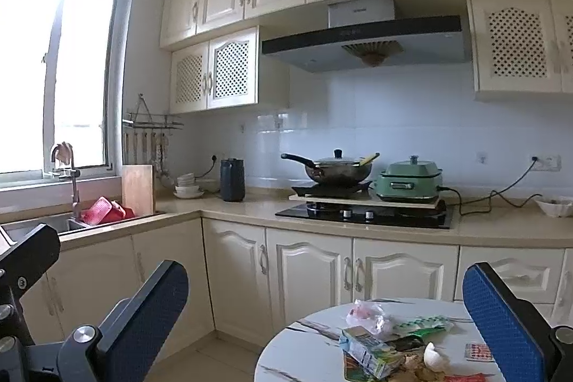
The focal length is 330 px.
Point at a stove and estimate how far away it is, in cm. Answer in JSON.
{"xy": [352, 212], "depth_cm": 151.9}
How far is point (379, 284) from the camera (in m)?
1.288
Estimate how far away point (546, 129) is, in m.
1.459
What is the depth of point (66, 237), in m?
1.021
